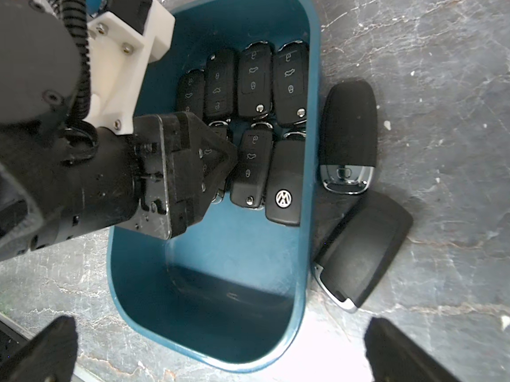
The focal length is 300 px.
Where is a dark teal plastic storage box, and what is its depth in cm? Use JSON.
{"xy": [210, 289], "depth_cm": 26.2}
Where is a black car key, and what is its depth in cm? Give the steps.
Pixel: (292, 56)
Endpoints: (288, 127), (291, 42)
Size in pixels = √((291 − 288)² + (127 − 42)²) = 85 px
Real size ≈ 6.8 cm
Distance = focal length × real size / size in pixels = 300 × 6.8 / 85 = 24.0 cm
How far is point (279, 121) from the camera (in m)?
0.243
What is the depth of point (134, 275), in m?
0.258
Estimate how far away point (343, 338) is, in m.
0.212
